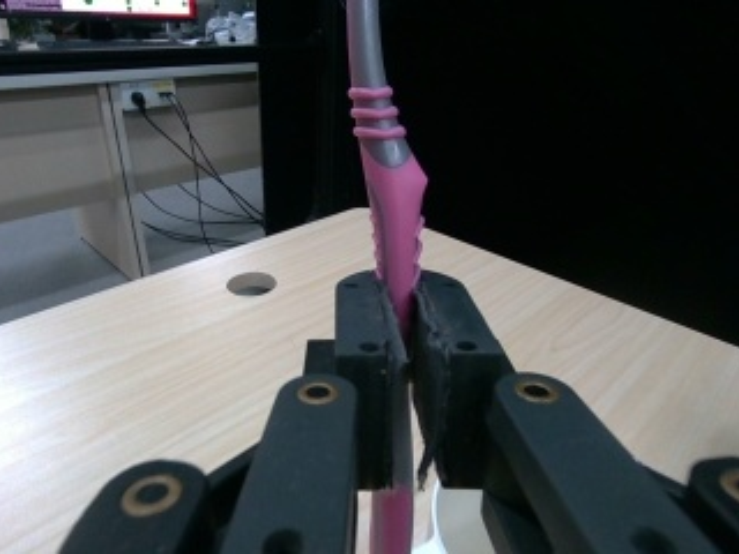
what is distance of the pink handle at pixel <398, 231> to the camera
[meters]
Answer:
0.088
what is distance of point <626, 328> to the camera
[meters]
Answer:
0.464
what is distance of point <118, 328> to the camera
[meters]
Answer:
0.417
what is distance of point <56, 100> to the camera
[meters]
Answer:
1.259
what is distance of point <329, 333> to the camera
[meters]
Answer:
0.432
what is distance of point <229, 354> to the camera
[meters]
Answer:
0.398
